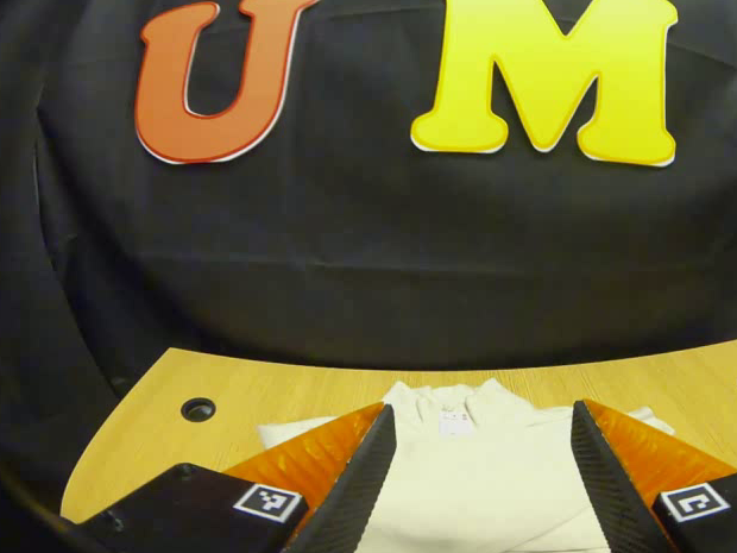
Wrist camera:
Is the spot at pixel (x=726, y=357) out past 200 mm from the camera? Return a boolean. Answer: true
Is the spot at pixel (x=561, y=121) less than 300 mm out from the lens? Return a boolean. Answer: false
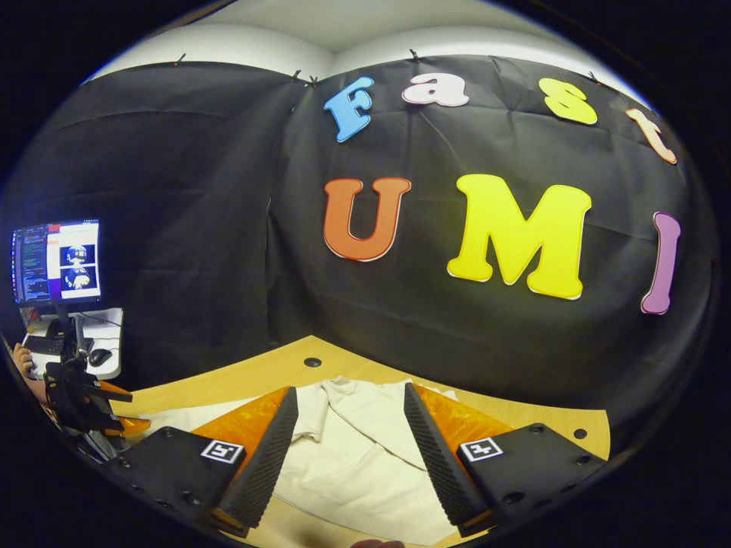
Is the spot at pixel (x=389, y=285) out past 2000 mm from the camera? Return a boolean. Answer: false
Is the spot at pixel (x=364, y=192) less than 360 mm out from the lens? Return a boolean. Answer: false
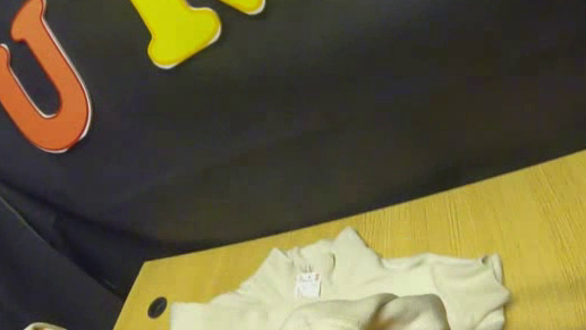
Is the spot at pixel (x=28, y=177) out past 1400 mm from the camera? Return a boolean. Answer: false
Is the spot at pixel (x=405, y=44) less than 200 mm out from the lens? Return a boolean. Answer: false
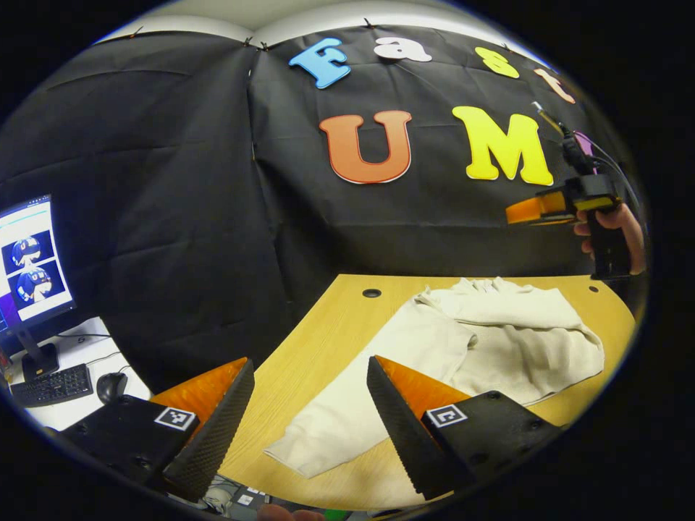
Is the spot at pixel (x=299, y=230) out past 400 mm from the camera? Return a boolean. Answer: true
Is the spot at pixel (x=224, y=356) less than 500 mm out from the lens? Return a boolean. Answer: false
